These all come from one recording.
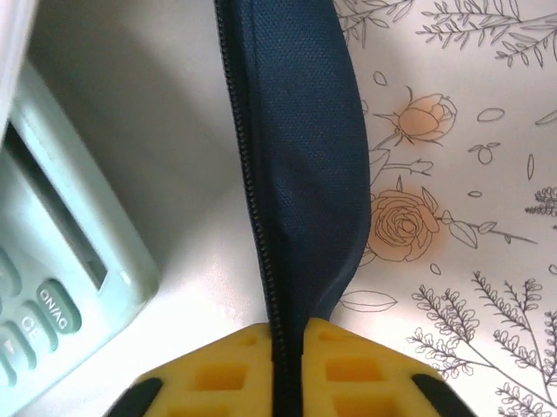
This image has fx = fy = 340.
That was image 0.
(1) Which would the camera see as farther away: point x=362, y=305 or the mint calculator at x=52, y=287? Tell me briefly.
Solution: Point x=362, y=305 is further.
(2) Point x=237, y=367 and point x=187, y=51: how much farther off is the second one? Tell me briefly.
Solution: That's about 6.9cm.
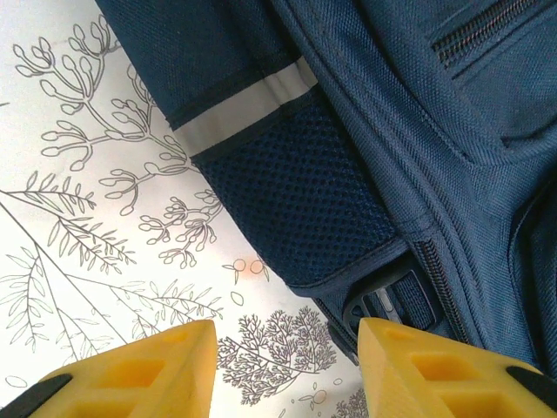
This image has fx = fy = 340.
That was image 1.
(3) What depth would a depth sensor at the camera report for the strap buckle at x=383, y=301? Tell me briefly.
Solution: I'd say 13.3cm.
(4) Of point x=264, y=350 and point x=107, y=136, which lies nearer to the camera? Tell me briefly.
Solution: Should be point x=107, y=136.
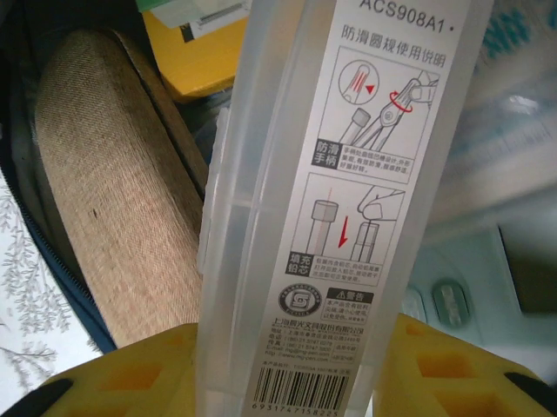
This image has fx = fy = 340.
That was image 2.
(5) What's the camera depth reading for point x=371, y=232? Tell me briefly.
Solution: The camera is 6.4cm from point x=371, y=232.
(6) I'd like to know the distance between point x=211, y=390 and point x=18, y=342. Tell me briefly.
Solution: They're about 22.6cm apart.
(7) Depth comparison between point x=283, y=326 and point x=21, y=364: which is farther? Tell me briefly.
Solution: Point x=21, y=364 is farther.
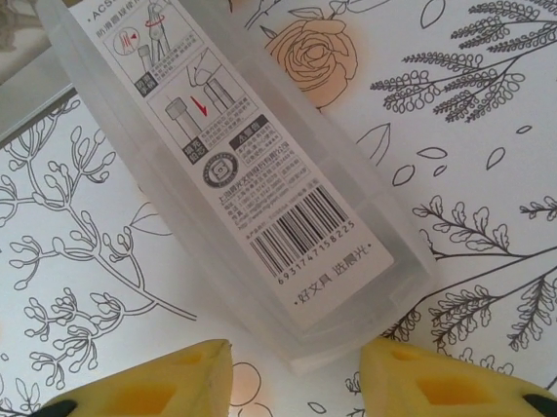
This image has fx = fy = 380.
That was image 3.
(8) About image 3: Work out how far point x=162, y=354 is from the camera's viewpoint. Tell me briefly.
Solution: Depth: 11.0cm.
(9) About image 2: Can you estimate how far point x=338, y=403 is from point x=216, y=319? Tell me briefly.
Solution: Just about 3.1cm.
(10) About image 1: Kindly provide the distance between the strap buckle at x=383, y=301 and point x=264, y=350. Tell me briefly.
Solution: Close to 7.5cm.
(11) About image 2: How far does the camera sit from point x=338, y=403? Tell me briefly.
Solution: Roughly 7.0cm from the viewpoint.
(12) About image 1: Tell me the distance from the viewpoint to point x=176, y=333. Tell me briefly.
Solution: Estimated at 8.2cm.
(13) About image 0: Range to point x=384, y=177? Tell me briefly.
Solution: Point x=384, y=177 sits about 12.5cm away.
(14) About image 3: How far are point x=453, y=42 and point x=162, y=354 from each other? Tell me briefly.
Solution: roughly 11.5cm
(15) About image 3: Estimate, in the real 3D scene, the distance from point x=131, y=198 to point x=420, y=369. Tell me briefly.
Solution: 9.1cm
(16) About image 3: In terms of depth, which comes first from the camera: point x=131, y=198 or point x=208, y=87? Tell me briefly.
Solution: I'd say point x=208, y=87.
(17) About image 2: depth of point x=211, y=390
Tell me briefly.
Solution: 7.1cm or so.
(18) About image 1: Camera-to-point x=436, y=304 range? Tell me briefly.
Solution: Roughly 13.1cm from the viewpoint.
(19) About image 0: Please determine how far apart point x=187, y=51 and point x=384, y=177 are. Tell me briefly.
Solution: roughly 9.5cm
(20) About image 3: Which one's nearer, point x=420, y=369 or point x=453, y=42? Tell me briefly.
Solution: Point x=420, y=369 is closest.
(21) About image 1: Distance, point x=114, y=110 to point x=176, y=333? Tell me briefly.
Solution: They're about 8.9cm apart.
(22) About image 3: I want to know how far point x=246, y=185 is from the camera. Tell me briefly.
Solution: It's about 8.8cm away.
